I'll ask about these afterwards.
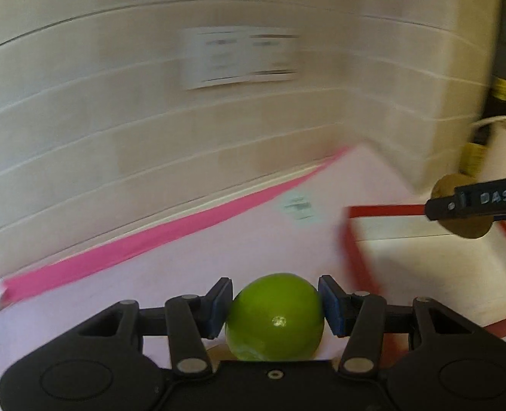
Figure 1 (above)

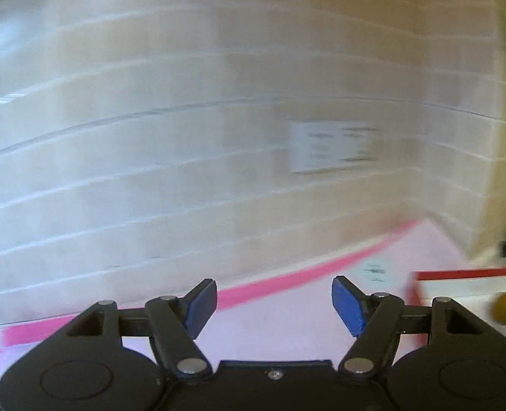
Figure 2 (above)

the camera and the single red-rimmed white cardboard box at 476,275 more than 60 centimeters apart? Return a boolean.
false
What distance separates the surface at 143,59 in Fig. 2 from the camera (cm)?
34.1
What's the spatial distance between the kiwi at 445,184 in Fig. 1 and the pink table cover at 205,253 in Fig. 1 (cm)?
31.6
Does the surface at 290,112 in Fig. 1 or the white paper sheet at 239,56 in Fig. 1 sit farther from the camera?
surface at 290,112 in Fig. 1
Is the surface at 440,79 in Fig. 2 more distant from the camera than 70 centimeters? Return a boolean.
false
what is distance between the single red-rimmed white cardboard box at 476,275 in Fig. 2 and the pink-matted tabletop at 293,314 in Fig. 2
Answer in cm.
35.7
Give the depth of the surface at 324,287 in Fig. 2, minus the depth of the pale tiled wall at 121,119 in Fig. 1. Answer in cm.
17.8
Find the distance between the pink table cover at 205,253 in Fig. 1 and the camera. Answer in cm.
39.7
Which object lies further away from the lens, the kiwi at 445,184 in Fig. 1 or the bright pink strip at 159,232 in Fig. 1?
bright pink strip
